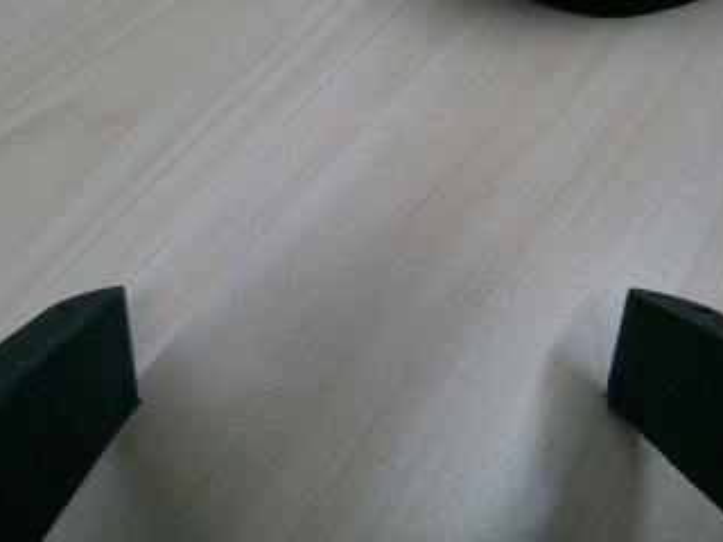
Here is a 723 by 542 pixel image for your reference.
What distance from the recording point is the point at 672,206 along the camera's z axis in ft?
0.406

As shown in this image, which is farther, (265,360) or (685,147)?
(685,147)

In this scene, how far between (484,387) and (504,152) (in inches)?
2.44

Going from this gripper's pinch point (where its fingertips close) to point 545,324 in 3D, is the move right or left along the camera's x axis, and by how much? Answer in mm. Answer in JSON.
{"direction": "right", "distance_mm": 38}

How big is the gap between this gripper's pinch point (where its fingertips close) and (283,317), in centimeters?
2.1

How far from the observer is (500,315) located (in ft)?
0.355

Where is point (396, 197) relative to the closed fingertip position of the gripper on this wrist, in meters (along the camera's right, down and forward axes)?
(0.007, -0.025, 0.006)

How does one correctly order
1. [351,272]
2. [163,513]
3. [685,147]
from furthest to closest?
[685,147]
[351,272]
[163,513]

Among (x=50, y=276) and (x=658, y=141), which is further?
(x=658, y=141)

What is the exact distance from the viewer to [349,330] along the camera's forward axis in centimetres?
10.4

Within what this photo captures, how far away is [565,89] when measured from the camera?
0.140 m

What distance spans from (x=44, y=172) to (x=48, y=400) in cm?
8.2

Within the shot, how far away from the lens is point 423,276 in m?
0.111

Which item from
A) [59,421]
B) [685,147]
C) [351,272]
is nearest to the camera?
[59,421]

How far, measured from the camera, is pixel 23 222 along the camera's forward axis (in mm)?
111

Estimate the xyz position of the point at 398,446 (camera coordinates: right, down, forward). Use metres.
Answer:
(0.007, 0.034, 0.094)

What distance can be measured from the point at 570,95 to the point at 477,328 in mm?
76

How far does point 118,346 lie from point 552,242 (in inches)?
3.72

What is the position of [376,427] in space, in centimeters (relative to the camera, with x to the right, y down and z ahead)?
(0.3, 3.0, 9.6)

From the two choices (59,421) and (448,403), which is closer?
(59,421)

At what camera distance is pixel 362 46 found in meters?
0.144

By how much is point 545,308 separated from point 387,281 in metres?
0.035

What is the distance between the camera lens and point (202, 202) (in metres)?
0.116

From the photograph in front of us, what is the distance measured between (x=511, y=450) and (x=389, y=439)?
23mm

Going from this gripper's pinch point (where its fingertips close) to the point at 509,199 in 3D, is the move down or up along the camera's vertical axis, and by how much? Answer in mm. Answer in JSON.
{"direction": "up", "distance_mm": 25}

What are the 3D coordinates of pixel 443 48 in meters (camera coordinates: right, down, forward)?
(0.024, -0.065, 0.145)

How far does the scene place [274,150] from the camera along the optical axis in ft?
0.409
